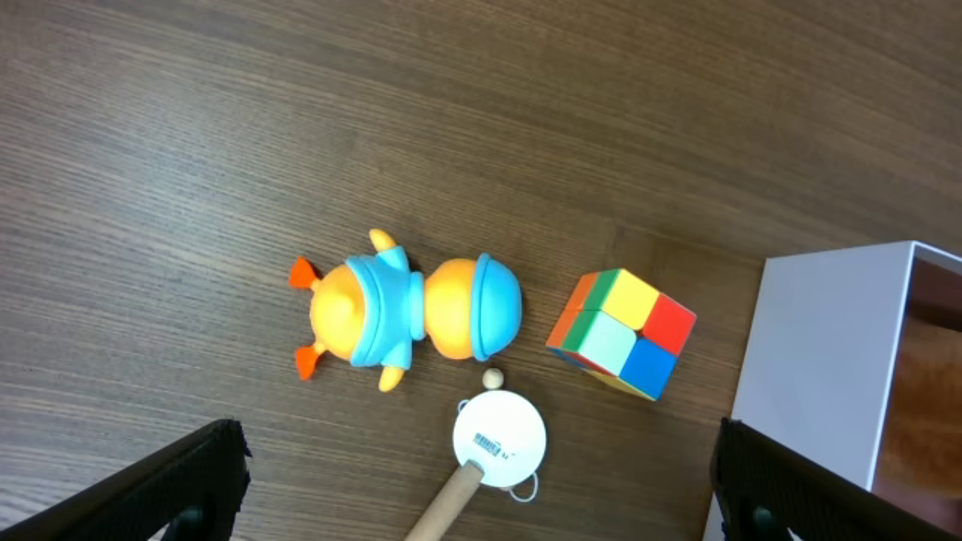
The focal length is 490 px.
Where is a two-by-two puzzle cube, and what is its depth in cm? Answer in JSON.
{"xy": [623, 329], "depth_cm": 24.2}
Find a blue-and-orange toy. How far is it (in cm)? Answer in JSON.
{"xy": [379, 305], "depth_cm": 22.2}
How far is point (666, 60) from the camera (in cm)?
31.8
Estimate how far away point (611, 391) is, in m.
0.292
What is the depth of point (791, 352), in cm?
27.6
